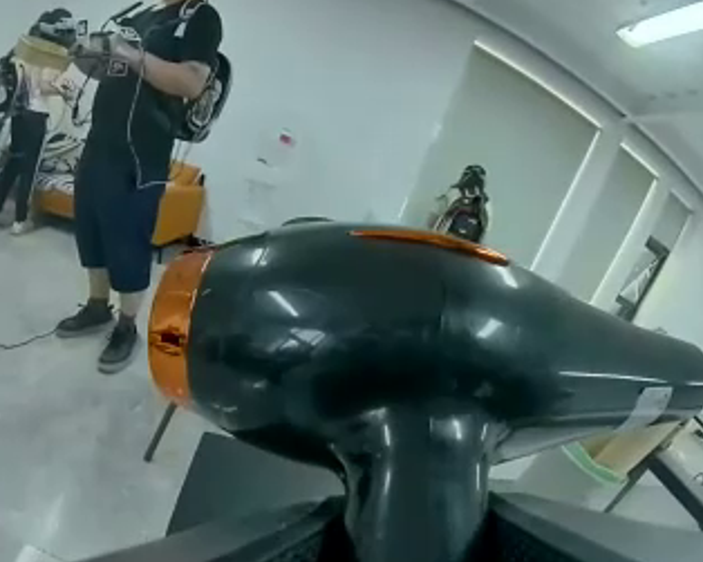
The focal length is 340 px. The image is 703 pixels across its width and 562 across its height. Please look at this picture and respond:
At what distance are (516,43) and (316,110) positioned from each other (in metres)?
1.787

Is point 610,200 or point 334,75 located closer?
point 334,75

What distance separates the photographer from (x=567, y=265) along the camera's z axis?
3076 millimetres

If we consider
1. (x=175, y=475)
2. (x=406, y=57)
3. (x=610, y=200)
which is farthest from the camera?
(x=610, y=200)

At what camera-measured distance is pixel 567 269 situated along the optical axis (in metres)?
3.097

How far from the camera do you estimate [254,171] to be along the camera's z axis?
2393 millimetres

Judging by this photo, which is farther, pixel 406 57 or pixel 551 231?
pixel 551 231

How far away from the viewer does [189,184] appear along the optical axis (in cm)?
250.1

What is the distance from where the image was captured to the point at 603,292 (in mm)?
3198

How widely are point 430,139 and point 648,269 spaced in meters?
3.124

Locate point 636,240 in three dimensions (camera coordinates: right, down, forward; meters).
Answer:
(3.101, -0.563, 2.984)

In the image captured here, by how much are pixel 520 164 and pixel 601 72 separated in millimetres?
1102

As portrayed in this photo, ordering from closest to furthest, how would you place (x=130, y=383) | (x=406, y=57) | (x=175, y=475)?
(x=175, y=475) < (x=130, y=383) < (x=406, y=57)

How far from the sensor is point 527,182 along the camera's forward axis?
288.2cm

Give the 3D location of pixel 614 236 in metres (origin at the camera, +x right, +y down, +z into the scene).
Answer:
(2.788, -0.582, 3.019)

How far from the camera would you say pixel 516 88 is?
2.615 m

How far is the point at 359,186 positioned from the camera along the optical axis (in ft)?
9.004

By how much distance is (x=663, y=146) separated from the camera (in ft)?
7.857

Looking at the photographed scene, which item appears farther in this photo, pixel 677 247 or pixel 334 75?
pixel 677 247

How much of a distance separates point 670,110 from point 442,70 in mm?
1944

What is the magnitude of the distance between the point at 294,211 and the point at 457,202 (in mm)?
1303

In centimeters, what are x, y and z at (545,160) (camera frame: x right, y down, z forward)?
(176.0, -119.2, 282.3)

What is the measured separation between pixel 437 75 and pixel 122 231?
2498mm
